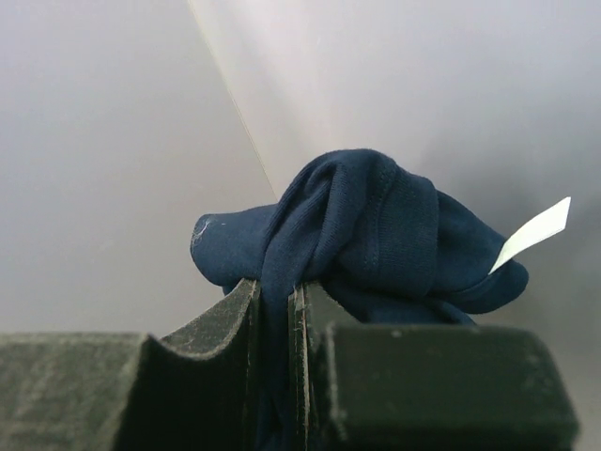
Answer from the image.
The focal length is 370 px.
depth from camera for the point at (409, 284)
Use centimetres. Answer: 13.8 centimetres
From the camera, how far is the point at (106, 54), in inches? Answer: 17.1 inches
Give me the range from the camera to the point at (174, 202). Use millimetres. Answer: 549 millimetres
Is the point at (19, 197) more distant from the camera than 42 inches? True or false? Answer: false
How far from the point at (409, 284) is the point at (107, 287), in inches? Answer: 20.3 inches
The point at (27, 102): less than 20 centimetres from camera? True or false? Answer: false
